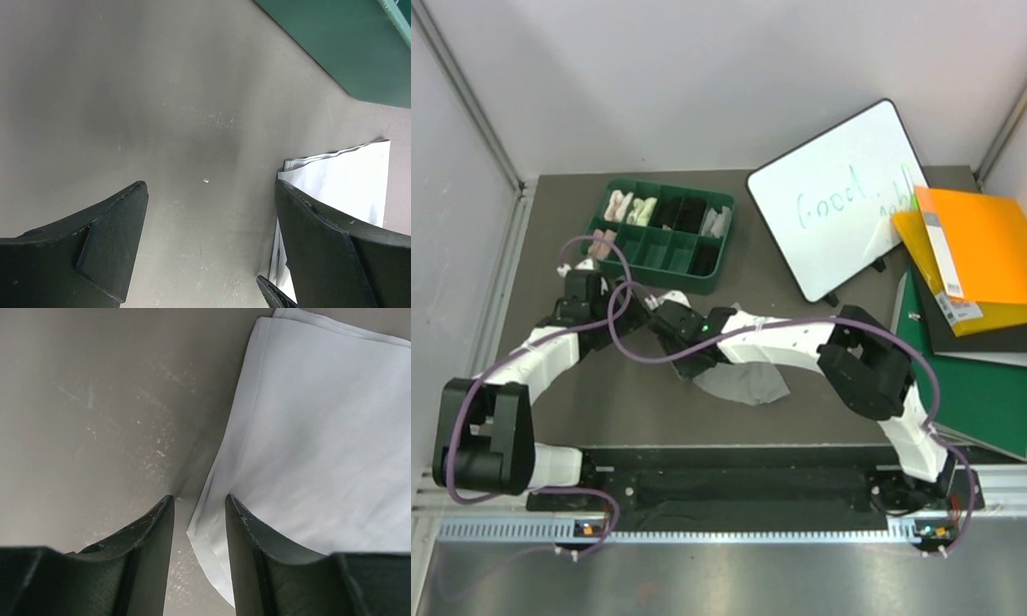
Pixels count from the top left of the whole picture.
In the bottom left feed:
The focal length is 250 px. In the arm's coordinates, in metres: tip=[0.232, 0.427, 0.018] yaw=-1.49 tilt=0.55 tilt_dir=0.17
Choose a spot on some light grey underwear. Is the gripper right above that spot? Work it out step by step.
Light grey underwear: at (321, 437)
Spot straight below the gripper: (199, 495)
Gap right in the image ≈ 0.065 m
Gap up in the image ≈ 0.039 m
Image right, in the arm's axes = (cos(yaw), sin(yaw)) = (cos(-1.49), sin(-1.49)) = (0.081, -0.997)
Image up, in the arm's axes = (-sin(yaw), cos(yaw)) = (0.997, 0.081)
Move = gap right × image right + gap up × image up = 0.065 × (0.081, -0.997) + 0.039 × (0.997, 0.081) = (0.044, -0.062) m
New position = tip + move = (0.232, 0.427) + (0.044, -0.062) = (0.276, 0.365) m
Length of the move = √(0.044² + (-0.062)²) = 0.076 m
Lined up (within 0.02 m)? 0.076 ≥ 0.02, so no
